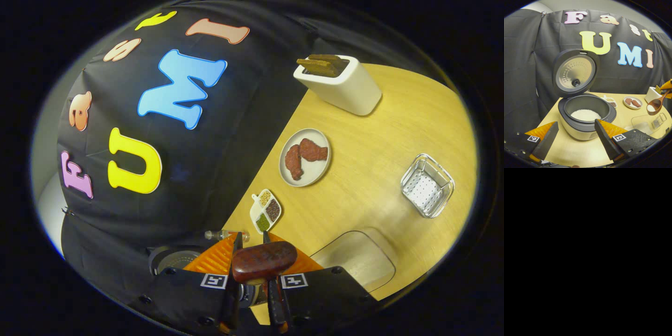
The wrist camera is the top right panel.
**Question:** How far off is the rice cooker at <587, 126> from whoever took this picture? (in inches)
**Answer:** 9.0 in

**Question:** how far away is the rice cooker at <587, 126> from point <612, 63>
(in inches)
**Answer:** 28.0 in

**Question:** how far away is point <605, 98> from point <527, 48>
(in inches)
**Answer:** 38.7 in

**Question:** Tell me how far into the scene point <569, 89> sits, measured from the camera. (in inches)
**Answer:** 14.7 in

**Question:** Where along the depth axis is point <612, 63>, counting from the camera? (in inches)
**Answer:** 29.0 in

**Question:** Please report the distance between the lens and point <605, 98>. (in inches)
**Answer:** 26.6 in

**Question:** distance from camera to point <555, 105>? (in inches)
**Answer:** 20.6 in

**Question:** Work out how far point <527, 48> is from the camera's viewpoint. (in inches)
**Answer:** 19.5 in

